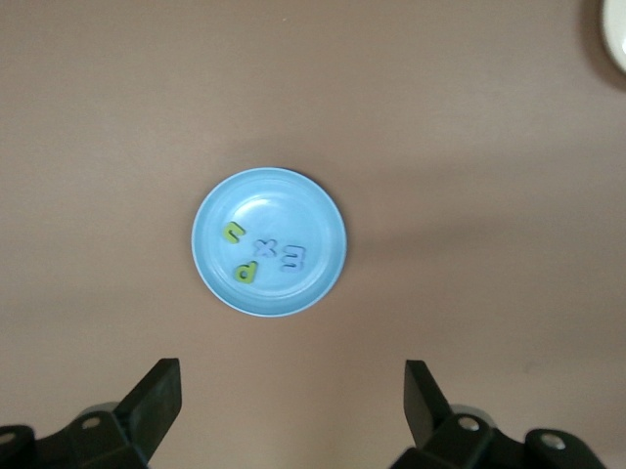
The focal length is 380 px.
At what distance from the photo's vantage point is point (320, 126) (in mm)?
492

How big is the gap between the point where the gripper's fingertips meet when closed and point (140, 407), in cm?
6.6

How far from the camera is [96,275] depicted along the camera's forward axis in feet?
1.705

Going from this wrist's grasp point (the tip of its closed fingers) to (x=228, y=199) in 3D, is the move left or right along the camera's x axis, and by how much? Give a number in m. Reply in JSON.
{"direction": "left", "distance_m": 0.105}

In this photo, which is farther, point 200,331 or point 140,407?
point 200,331

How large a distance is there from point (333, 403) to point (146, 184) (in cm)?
41.5

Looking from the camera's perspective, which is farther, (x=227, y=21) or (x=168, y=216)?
(x=168, y=216)

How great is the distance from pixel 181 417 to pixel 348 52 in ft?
1.873

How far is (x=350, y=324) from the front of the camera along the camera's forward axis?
1.801 ft

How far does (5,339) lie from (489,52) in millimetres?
766

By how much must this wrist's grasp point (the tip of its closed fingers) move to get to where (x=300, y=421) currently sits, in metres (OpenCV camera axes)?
(-0.013, 0.219, 0.415)

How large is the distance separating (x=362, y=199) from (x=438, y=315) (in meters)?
0.205

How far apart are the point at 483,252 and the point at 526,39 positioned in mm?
282

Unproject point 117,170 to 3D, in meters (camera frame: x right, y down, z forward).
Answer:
(-0.259, -0.089, 0.493)

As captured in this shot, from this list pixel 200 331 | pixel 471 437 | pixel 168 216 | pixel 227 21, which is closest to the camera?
pixel 471 437

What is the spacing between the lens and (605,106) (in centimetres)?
50.1

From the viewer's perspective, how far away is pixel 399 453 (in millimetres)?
598

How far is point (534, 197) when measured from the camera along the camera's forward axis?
523mm

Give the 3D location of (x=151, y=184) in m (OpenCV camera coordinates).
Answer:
(-0.218, -0.072, 0.498)

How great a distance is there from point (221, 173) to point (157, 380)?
1.308 ft

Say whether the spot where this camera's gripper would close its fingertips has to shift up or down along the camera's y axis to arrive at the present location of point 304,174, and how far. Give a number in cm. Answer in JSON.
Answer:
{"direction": "up", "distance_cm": 14.7}

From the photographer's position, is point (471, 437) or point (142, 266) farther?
point (142, 266)

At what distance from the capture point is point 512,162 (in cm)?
51.1

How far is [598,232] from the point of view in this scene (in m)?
0.537

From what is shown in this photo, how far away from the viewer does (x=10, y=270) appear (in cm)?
51.3

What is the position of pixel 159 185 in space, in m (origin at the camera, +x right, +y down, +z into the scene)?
(-0.206, -0.071, 0.499)

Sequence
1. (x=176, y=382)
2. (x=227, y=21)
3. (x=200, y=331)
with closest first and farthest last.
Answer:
(x=176, y=382), (x=227, y=21), (x=200, y=331)
